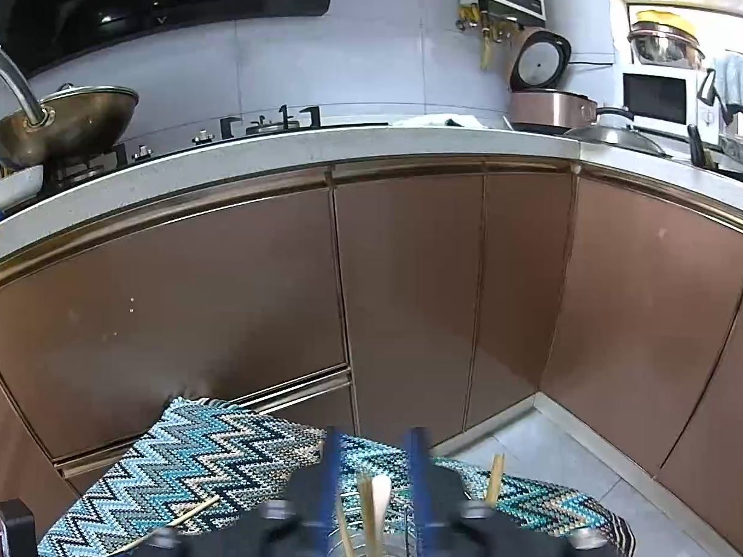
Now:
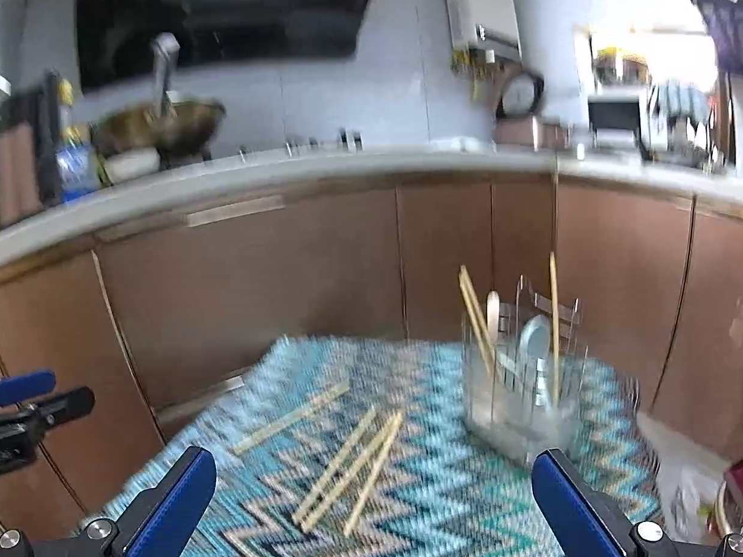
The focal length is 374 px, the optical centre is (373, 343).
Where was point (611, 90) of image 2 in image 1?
[651, 67]
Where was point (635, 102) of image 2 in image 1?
[681, 84]
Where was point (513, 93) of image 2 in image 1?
[533, 59]
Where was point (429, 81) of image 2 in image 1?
[427, 41]
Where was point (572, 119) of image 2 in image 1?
[603, 98]
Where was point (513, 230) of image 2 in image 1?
[513, 237]
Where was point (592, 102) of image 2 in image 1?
[629, 78]
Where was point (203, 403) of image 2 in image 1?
[103, 459]
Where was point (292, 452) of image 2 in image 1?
out of view
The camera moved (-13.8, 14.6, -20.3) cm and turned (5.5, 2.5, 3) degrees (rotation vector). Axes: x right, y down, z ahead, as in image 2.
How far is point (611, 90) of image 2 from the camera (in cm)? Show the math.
Same point in image 1: (651, 67)
Lens distortion: too large to triangulate
Depth by eye: about 101.7 cm
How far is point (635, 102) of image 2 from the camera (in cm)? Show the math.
Same point in image 1: (681, 84)
Lens distortion: too large to triangulate
Depth by eye: about 94.3 cm
